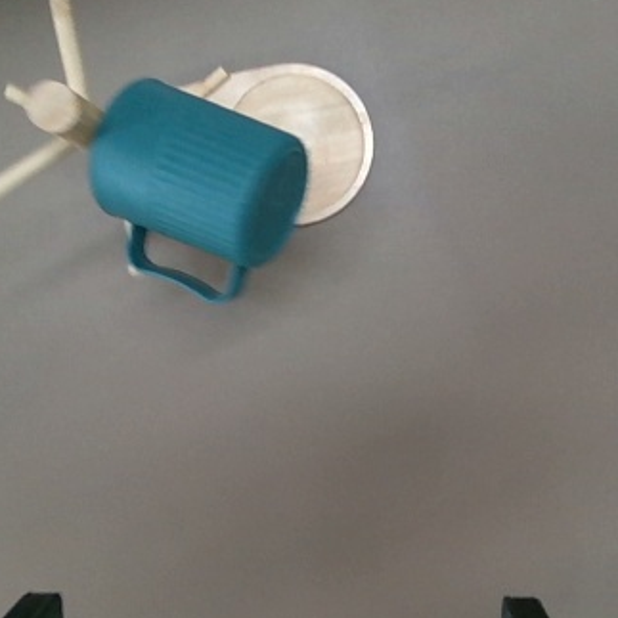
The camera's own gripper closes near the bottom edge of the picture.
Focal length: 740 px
> you're the gripper. is the cup seen at (194,171) less than 140 millimeters from your fingertips?
Nope.
